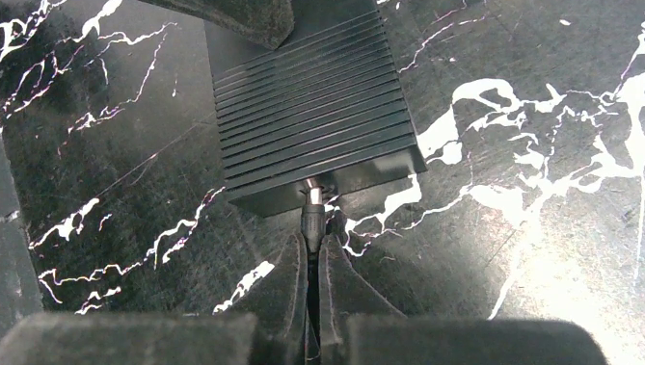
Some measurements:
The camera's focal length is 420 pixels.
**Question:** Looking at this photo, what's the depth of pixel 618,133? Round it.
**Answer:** 5 in.

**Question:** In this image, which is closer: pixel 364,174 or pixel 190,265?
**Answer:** Pixel 364,174.

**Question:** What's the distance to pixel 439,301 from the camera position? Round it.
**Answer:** 5 in.

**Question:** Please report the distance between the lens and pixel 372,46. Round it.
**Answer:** 5 in.

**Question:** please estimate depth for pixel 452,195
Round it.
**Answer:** 6 in.

